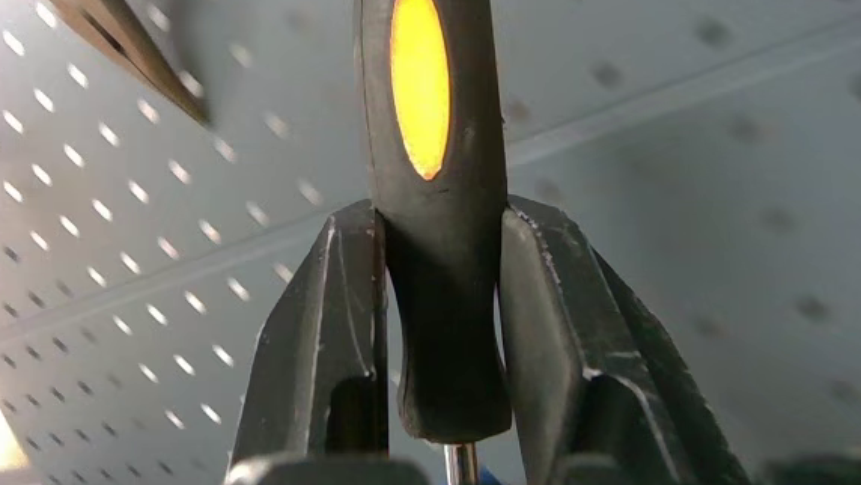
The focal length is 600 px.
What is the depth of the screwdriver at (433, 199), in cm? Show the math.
Real size ≈ 2.0 cm
Edge pixels: (374, 206), (506, 192)
Size in pixels = √((506 - 374)² + (206 - 192)²) = 133 px
Depth = focal length · real size / size in pixels = 600 · 2.0 / 133 = 9.0 cm
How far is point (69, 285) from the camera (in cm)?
26.3
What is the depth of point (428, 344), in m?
0.091
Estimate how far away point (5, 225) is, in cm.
26.8
